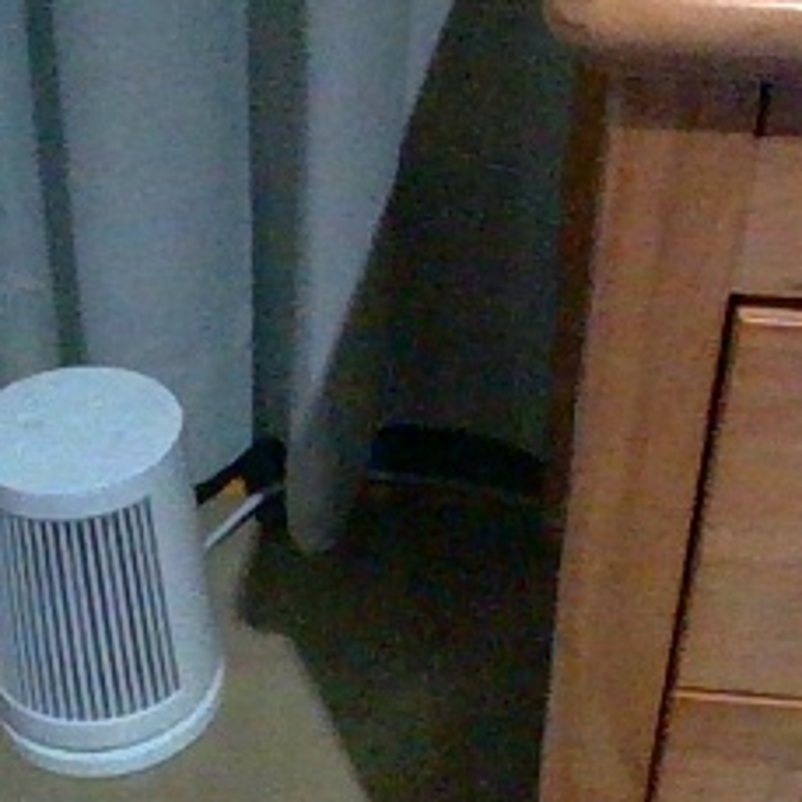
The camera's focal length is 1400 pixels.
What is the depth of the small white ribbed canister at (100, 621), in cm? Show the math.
Physical size ≈ 22.4 cm
Edge pixels: (65, 368), (122, 770)
Size in pixels = √((122 - 65)² + (770 - 368)²) = 406 px
Distance from the camera = focal length × physical size / size in pixels = 1400 × 22.4 / 406 = 77.2 cm
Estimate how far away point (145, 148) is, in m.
0.77
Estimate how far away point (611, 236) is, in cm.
37.7
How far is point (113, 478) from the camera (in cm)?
69.2
